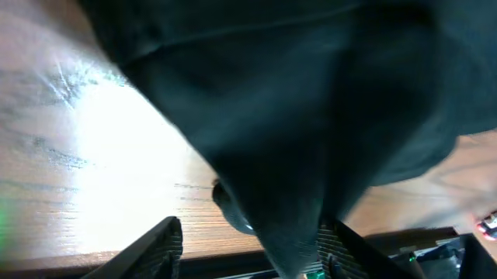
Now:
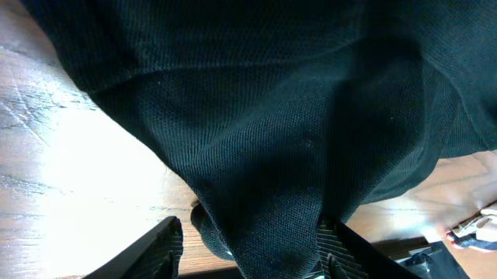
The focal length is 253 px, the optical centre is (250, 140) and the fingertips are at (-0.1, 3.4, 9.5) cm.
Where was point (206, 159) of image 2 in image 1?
[224, 137]
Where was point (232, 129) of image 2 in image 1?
[247, 102]
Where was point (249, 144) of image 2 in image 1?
[262, 121]
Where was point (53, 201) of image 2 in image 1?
[89, 176]
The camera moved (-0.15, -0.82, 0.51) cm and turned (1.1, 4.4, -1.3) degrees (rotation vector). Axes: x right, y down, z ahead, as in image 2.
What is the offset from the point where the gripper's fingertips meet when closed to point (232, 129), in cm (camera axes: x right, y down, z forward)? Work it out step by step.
In image 1: (247, 102)
Lens distortion: small
With the camera's turn undone = (247, 102) rotated by (-1.1, -4.4, 1.3) degrees = (228, 107)
Shift in y = 107 - 129 = -22 px
Pixels from centre = 107 - 140 = -33 px
Depth = (focal length × move down - pixels from centre × move ahead) / shift = (253 × (-0.82) - (-33) × 0.51) / (-22) = (-207.46 - (-16.83)) / (-22) = -190.63 / (-22) = 8.7 cm
Right of the camera = (x - centre x) × depth / focal length = (232 - 250) × 8.7 / 253 = -0.6 cm
Down from the camera = (y - centre y) × depth / focal length = (129 - 140) × 8.7 / 253 = -0.4 cm
Offset = (right, down, depth) - fingertips = (-0.6, -0.4, 8.7) - (-0.1, 3.4, 9.5) = (-0.5, -3.8, -0.8) cm
Would closing now pinch that exact spot? no
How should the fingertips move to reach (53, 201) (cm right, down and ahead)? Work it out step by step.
In image 1: (89, 176)
Lens distortion: small
With the camera's turn undone = (89, 176) rotated by (-1.1, -4.4, 1.3) degrees = (59, 179)
Shift in y = 179 - 201 = -22 px
Pixels from centre = 179 - 140 = 39 px
Depth = (focal length × move down - pixels from centre × move ahead) / shift = (253 × (-0.82) - 39 × 0.51) / (-22) = (-207.46 - 19.89) / (-22) = -227.35 / (-22) = 10.3 cm
Right of the camera = (x - centre x) × depth / focal length = (53 - 250) × 10.3 / 253 = -8.0 cm
Down from the camera = (y - centre y) × depth / focal length = (201 - 140) × 10.3 / 253 = 2.5 cm
Offset = (right, down, depth) - fingertips = (-8.0, 2.5, 10.3) - (-0.1, 3.4, 9.5) = (-7.9, -0.9, 0.8) cm
Would closing now pinch that exact spot? no
